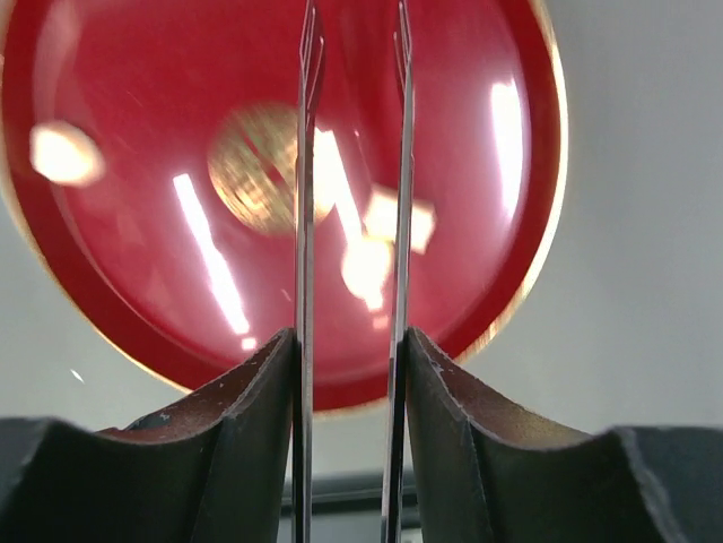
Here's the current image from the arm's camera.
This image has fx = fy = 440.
[request] Tell me whether the spot at pixel (279, 83) is closer to the camera than the spot at pixel (282, 382). Write 1 for yes and 0 for no.
[reply] 0
[request] Tell me whether the spot at pixel (86, 518) is closer to the camera than the spot at pixel (186, 210). Write 1 for yes and 0 for no.
[reply] 1
[request] Tell me whether the spot at pixel (71, 369) is closer to the camera than the spot at pixel (28, 227). Write 1 for yes and 0 for no.
[reply] 0
[request] distance camera the spot at pixel (446, 477)
In cm, please.
[reply] 7.9
[request] what's the real distance the spot at pixel (86, 518) to the spot at pixel (186, 210)
In cm, please.
[reply] 25.0
